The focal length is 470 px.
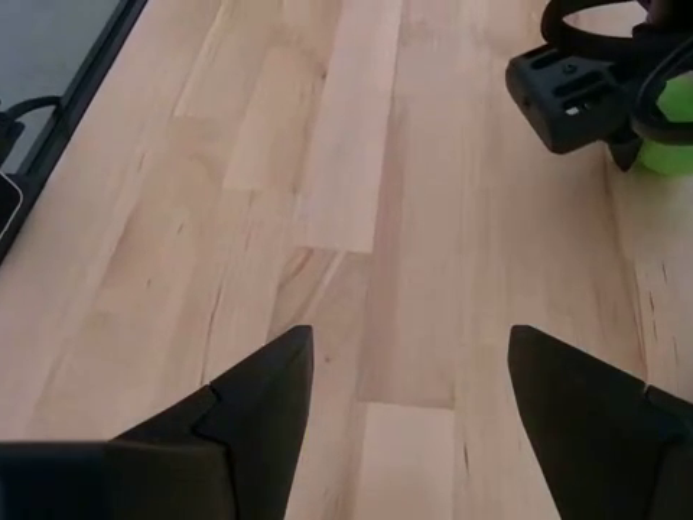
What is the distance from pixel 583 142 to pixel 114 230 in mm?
247

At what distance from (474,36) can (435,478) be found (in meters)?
0.301

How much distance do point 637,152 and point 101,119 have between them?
0.333m

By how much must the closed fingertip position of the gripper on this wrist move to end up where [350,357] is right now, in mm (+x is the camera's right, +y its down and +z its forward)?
(-15, 28, 118)

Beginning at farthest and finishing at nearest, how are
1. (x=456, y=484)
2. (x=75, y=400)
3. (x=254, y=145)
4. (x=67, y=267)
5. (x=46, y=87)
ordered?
(x=46, y=87) → (x=254, y=145) → (x=67, y=267) → (x=75, y=400) → (x=456, y=484)

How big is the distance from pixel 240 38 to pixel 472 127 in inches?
7.16

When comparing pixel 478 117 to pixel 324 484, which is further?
pixel 478 117

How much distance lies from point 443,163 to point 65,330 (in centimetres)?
22.2

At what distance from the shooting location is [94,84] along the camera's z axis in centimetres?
32.5

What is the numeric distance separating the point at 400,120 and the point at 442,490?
0.215 meters

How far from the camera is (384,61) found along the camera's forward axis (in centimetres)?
32.9

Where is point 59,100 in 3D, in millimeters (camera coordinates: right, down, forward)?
(-186, -104, 317)

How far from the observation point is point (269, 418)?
7.3 cm

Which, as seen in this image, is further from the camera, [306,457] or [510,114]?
[510,114]

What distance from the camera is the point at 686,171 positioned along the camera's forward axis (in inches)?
10.62

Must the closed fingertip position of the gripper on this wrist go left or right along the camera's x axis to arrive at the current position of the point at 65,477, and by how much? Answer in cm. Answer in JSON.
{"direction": "left", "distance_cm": 3.8}

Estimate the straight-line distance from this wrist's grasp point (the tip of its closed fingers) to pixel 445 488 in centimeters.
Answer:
12.2

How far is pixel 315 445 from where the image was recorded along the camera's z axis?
8.18 inches

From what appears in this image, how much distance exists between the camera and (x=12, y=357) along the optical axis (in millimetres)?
231

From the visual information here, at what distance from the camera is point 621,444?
0.065m

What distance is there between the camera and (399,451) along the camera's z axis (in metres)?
0.206

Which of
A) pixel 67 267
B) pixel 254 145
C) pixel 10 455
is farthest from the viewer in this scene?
pixel 254 145

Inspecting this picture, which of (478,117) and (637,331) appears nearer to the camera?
(637,331)

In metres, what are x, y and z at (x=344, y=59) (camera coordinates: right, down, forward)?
(-0.001, -0.141, 0.331)

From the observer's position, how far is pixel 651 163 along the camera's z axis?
270 mm

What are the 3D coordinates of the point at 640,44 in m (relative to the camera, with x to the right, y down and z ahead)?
(0.132, -0.097, 0.201)

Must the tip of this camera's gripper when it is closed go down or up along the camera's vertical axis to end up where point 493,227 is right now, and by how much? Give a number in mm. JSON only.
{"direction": "up", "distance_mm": 37}
